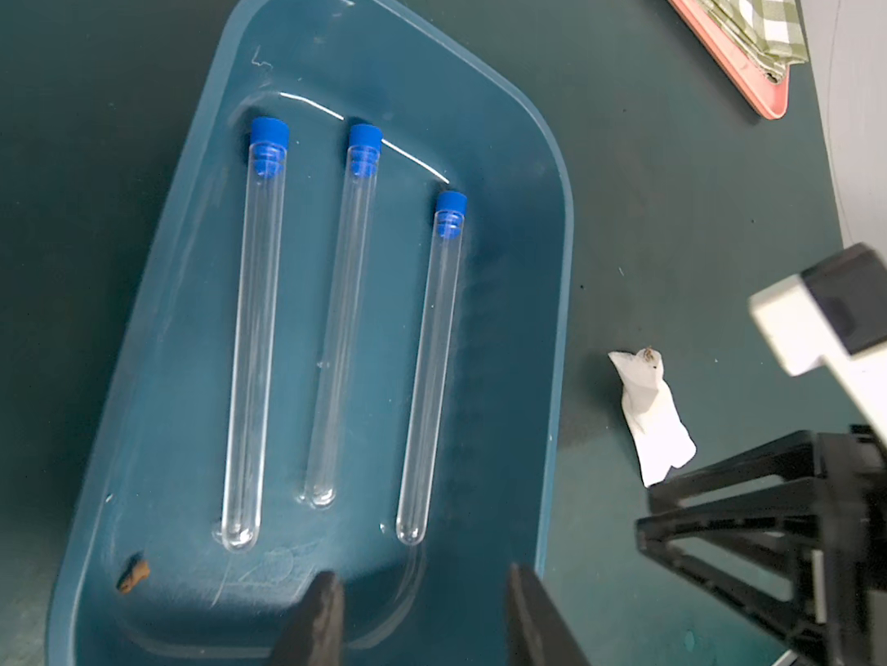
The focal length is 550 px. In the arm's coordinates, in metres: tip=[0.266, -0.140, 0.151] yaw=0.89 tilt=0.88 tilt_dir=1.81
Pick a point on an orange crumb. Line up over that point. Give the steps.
Orange crumb: at (135, 574)
Going straight down, the gripper lands at: (208, 508)
Offset right in the picture ≈ -0.023 m
Offset up in the picture ≈ -0.017 m
Picture right, in the arm's axes = (cos(yaw), sin(yaw)) = (cos(0.89), sin(0.89)) = (0.629, 0.777)
Picture up, in the arm's axes = (-sin(yaw), cos(yaw)) = (-0.777, 0.629)
Move = offset right × picture right + offset up × picture up = -0.023 × (0.629, 0.777) + (-0.017) × (-0.777, 0.629) = (-0.001, -0.029) m
Target = tip + move = (0.266, -0.140) + (-0.001, -0.029) = (0.265, -0.169) m
Distance to move = √((-0.001)² + (-0.029)²) = 0.029 m
Lined up before the move (within 0.02 m)? 0.029 ≥ 0.02, so no
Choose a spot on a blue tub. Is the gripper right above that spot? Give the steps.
Blue tub: at (555, 301)
Going straight down, the gripper lands at: (208, 508)
Offset right in the picture ≈ 0.124 m
Offset up in the picture ≈ 0.077 m
Picture right, in the arm's axes = (cos(yaw), sin(yaw)) = (cos(0.89), sin(0.89)) = (0.629, 0.777)
Picture up, in the arm's axes = (-sin(yaw), cos(yaw)) = (-0.777, 0.629)
Move = offset right × picture right + offset up × picture up = 0.124 × (0.629, 0.777) + 0.077 × (-0.777, 0.629) = (0.018, 0.145) m
Target = tip + move = (0.266, -0.140) + (0.018, 0.145) = (0.284, 0.005) m
Distance to move = √(0.018² + 0.145²) = 0.146 m
Lined up (within 0.02 m)? 0.146 ≥ 0.02, so no
